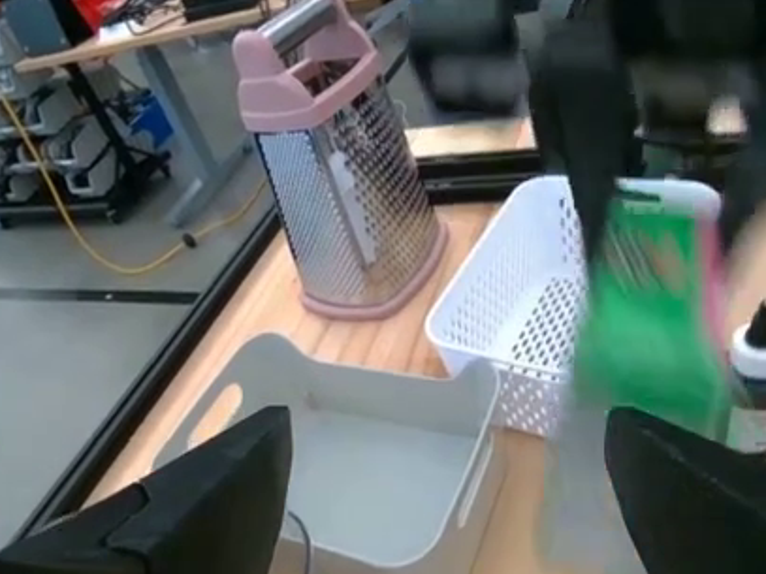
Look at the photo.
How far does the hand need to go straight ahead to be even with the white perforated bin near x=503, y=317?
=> 13.9 in
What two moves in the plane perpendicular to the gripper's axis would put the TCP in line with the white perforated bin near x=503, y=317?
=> right: 2.7 in, then down: 3.7 in
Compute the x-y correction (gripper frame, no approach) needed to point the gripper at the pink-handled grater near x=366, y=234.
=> left: 1.5 in, then down: 1.7 in
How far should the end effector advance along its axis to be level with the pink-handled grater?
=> 16.4 in
